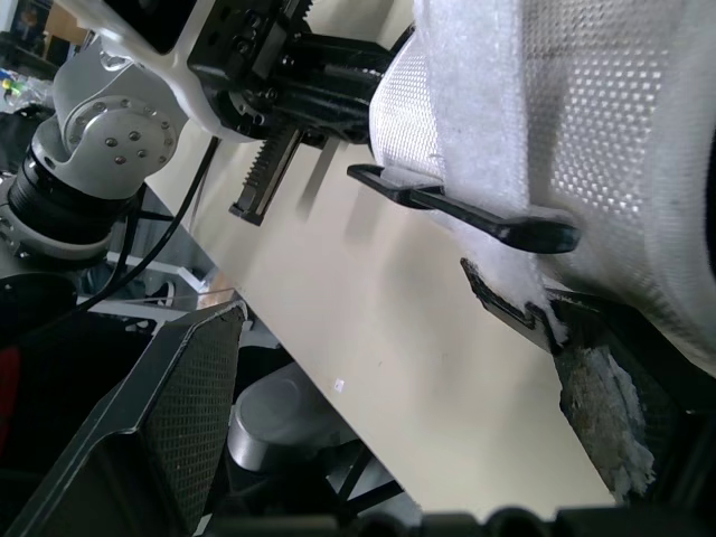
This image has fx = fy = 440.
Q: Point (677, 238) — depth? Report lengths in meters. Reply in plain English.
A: Relative to the camera, point (677, 238) sits at a depth of 0.062 m.
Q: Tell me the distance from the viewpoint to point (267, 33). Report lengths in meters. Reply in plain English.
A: Looking through the camera, point (267, 33) is about 0.152 m away.
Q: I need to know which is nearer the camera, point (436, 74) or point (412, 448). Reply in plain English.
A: Looking at point (436, 74) and point (412, 448), what sits nearer the lens is point (436, 74).
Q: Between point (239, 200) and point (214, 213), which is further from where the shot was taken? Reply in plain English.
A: Looking at point (214, 213) and point (239, 200), the one further back is point (214, 213).
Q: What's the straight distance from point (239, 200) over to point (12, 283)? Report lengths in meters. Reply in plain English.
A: The vector from point (239, 200) to point (12, 283) has a length of 0.161 m.
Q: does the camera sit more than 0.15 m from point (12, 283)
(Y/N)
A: Y
